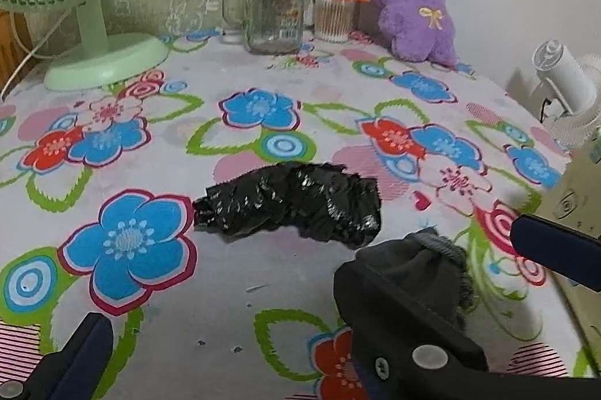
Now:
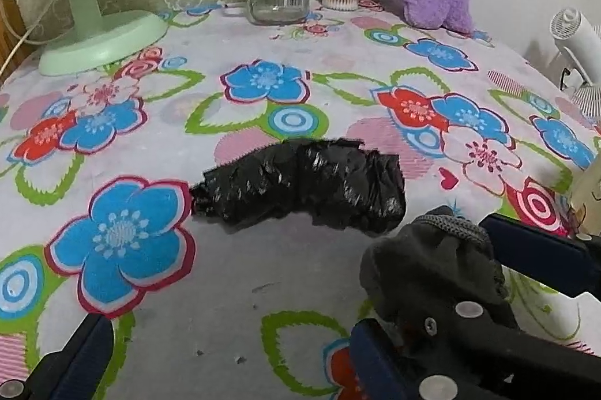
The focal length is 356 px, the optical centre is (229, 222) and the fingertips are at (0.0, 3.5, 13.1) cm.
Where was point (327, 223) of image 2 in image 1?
[313, 236]
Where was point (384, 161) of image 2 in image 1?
[364, 184]
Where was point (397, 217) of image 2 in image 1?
[373, 231]
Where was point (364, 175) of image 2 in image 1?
[346, 195]
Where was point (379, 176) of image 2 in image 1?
[359, 196]
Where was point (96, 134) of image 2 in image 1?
[103, 150]
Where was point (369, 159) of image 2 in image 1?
[350, 182]
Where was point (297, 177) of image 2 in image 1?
[288, 195]
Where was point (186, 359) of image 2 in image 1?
[188, 348]
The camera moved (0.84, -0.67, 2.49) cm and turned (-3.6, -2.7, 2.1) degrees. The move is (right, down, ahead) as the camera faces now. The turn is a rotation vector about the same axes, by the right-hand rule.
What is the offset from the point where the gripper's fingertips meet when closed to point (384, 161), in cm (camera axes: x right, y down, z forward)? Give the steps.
Match in image 1: (364, 184)
Lens distortion: too large to triangulate
Estimated depth ≈ 16.0 cm
Right of the camera ≈ 7.6 cm
Down from the camera ≈ -3.0 cm
Offset = (right, down, depth) − fingertips = (7.6, -3.0, 16.0) − (0.0, 3.5, 13.1) = (7.6, -6.5, 2.9) cm
Would closing now pinch that exact spot? no
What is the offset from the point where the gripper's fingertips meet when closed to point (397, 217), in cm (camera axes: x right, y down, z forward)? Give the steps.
Match in image 1: (373, 231)
Lens distortion: too large to triangulate
Estimated depth ≈ 15.0 cm
Right of the camera ≈ 7.7 cm
Down from the camera ≈ -0.3 cm
Offset = (right, down, depth) − fingertips = (7.7, -0.3, 15.0) − (0.0, 3.5, 13.1) = (7.7, -3.8, 1.9) cm
Would closing now pinch that exact spot? no
